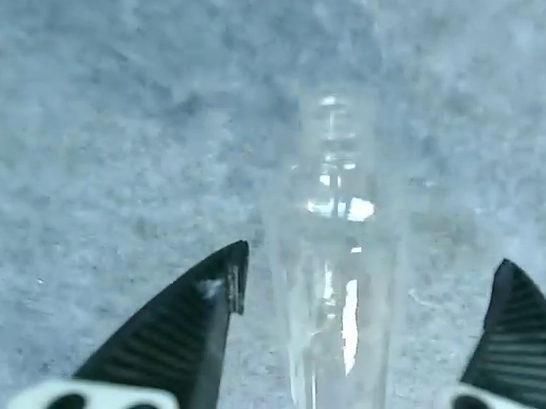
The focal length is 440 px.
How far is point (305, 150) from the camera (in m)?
0.14
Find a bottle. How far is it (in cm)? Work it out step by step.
Position in the image: (334, 249)
Opposite edges: (270, 261), (397, 242)
Span in the image = √((397 - 270)² + (261 - 242)²) = 128 px
Physical span ≈ 4.6 cm
Depth = focal length · physical span / span in the image = 440 · 4.6 / 128 = 15.8 cm
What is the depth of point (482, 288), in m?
0.16
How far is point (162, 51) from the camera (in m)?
0.13
